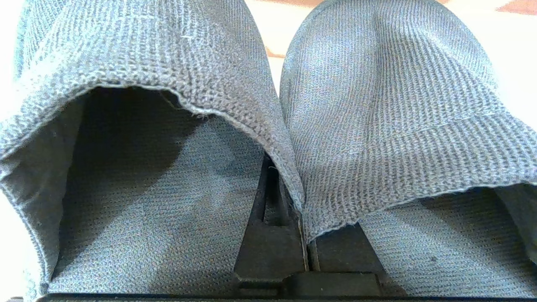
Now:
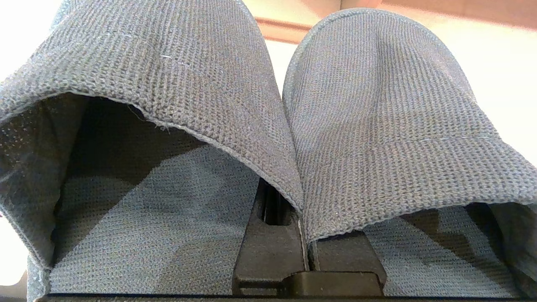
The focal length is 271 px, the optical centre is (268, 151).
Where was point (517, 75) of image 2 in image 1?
out of view
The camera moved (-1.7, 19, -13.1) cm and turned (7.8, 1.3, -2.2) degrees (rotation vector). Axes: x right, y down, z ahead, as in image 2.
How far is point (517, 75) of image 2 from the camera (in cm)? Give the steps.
Same point in image 1: out of view, so can't triangulate
Depth by eye ≈ 64.6 cm
